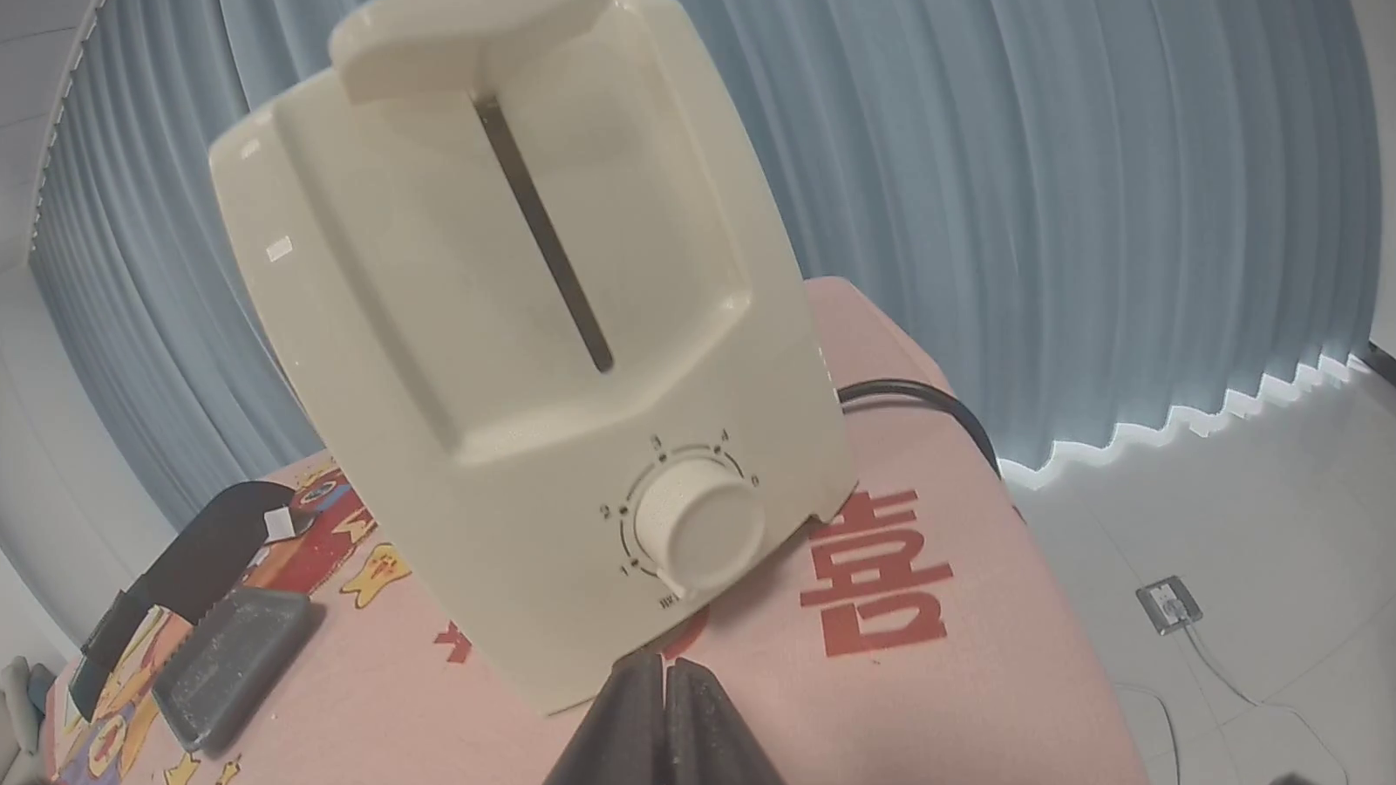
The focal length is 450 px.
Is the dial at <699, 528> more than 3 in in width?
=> No.
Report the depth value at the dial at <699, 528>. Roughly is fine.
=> 10 cm.
